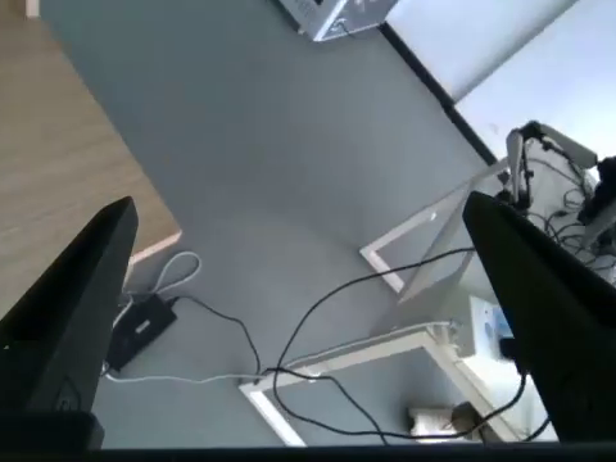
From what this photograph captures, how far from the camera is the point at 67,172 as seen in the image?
44.1 centimetres

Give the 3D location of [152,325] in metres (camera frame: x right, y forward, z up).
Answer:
(-0.460, 1.196, -0.278)

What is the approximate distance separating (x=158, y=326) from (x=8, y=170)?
87.9 centimetres

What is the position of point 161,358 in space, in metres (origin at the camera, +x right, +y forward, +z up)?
(-0.431, 1.190, -0.374)

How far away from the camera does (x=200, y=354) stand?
1261 millimetres

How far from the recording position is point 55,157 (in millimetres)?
441

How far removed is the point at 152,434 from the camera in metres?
1.10

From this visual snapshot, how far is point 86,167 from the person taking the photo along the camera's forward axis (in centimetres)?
45.6

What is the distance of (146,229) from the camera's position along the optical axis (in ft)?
1.51

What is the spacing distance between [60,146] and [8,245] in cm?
13.1

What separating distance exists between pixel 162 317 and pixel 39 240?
2.886 feet

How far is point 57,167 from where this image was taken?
437 millimetres

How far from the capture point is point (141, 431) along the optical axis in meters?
1.09

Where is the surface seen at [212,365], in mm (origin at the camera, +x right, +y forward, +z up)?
(-296, 1268, -413)

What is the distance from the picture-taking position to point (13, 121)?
0.43m
